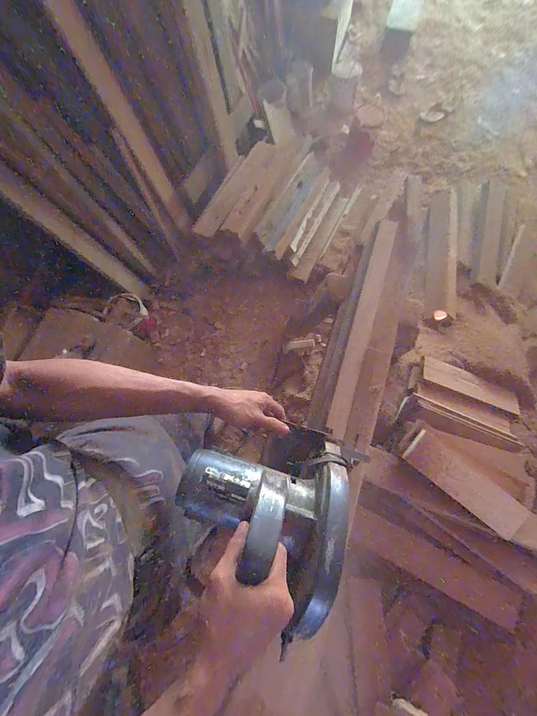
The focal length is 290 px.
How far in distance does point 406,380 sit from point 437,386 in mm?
122

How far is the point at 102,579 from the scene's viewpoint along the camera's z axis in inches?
11.14

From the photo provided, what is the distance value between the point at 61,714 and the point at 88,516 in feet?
0.46

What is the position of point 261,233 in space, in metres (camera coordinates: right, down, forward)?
(-0.039, -0.660, 1.519)

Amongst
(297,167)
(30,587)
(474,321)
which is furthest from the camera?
(297,167)

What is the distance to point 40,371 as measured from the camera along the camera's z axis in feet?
1.08

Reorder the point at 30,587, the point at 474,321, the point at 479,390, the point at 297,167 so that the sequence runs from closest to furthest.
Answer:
the point at 30,587, the point at 479,390, the point at 474,321, the point at 297,167

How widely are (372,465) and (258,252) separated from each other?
1157mm

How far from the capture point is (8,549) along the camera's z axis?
0.22 meters

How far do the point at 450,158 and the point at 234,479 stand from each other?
2.70m

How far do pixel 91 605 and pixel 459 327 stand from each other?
1597mm

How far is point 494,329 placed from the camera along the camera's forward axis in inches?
55.91

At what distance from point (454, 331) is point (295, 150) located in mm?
1511

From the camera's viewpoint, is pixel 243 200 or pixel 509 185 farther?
pixel 509 185

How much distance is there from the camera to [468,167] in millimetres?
2024

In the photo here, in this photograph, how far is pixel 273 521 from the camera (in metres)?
0.30

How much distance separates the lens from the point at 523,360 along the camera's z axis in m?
1.27

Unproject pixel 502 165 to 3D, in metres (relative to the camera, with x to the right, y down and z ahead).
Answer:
(1.672, -1.372, 2.043)

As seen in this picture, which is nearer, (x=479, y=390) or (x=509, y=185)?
(x=479, y=390)

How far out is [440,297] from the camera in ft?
4.67

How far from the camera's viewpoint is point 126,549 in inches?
12.84

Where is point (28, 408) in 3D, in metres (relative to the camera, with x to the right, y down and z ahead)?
(-0.266, 0.056, 0.317)

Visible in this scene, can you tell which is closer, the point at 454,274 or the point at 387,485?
the point at 387,485
